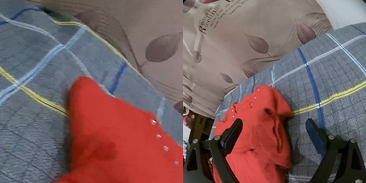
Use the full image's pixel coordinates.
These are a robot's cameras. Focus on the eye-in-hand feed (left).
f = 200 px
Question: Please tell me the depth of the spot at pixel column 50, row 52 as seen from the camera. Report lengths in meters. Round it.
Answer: 0.25 meters

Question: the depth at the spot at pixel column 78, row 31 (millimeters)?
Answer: 343 millimeters

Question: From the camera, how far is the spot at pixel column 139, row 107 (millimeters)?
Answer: 316 millimeters

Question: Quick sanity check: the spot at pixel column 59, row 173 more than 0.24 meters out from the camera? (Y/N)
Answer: N

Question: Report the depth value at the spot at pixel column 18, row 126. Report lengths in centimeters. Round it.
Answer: 15 centimeters

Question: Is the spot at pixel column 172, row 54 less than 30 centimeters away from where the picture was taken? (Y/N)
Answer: N

